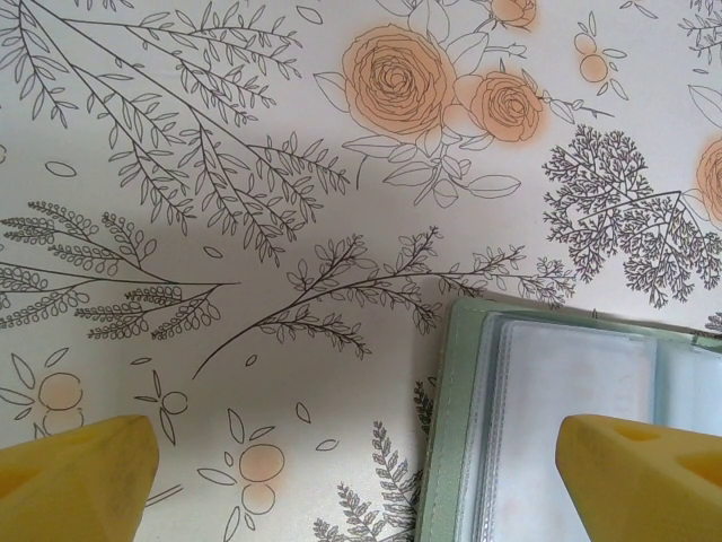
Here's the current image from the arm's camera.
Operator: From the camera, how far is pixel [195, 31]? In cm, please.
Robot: 13.5 cm
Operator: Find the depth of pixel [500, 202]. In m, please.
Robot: 0.154 m
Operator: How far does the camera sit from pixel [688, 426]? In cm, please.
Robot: 15.5 cm
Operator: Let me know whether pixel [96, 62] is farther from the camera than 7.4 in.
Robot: No
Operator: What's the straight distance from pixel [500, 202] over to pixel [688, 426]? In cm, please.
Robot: 10.4 cm
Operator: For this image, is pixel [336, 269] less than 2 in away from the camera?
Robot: No
